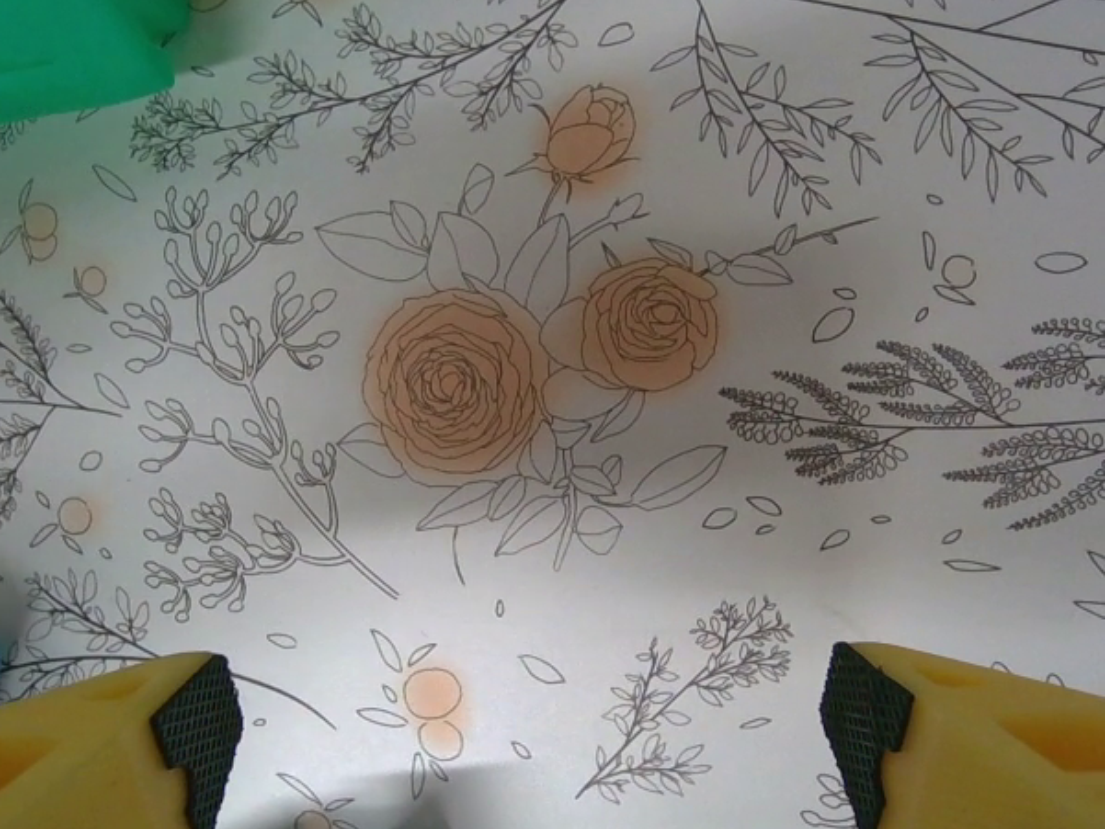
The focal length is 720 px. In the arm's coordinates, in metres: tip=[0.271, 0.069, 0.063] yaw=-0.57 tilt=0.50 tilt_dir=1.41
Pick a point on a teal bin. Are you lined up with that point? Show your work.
Teal bin: pixel (32, 41)
Going straight down, the gripper lands at: (582, 587)
Error right in the image ≈ -0.091 m
Error up in the image ≈ 0.102 m
Image right, in the arm's axes = (cos(yaw), sin(yaw)) = (cos(-0.57), sin(-0.57)) = (0.842, -0.540)
Image up, in the arm's axes = (-sin(yaw), cos(yaw)) = (0.540, 0.842)
Move = error right · image right + error up · image up = -0.091 · (0.842, -0.540) + 0.102 · (0.540, 0.842) = (-0.022, 0.135) m
New position = tip + move = (0.271, 0.069) + (-0.022, 0.135) = (0.249, 0.204) m
Length of the move = √((-0.022)² + 0.135²) = 0.137 m
Lined up (within 0.02 m)? 0.137 ≥ 0.02, so no
